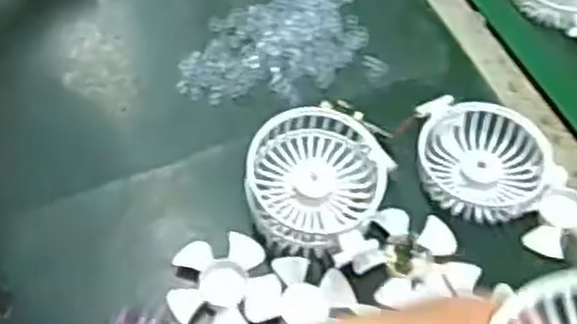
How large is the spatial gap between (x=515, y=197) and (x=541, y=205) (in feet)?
0.100

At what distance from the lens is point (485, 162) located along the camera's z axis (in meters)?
0.576

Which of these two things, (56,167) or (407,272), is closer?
(407,272)

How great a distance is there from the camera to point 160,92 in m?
0.625

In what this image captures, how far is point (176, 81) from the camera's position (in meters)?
0.627

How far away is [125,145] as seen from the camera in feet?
1.996

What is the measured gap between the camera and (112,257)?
552 millimetres

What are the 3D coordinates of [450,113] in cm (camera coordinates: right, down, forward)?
(12.0, -3.6, 58.9)

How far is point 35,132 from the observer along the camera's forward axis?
61.2cm

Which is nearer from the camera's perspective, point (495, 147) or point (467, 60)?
point (495, 147)

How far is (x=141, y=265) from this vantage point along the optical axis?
21.50 inches

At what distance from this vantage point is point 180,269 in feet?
1.769

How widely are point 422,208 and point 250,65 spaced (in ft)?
0.582

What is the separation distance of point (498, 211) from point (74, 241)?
292mm

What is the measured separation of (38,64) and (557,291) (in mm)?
449

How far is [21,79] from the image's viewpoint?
2.089 feet

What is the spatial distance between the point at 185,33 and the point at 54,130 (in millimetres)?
131

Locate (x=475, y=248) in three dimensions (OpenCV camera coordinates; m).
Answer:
(0.129, 0.058, 0.558)

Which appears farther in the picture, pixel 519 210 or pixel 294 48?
pixel 294 48

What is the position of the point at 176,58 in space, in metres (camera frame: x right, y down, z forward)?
(-0.090, -0.084, 0.637)

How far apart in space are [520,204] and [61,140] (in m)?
0.339
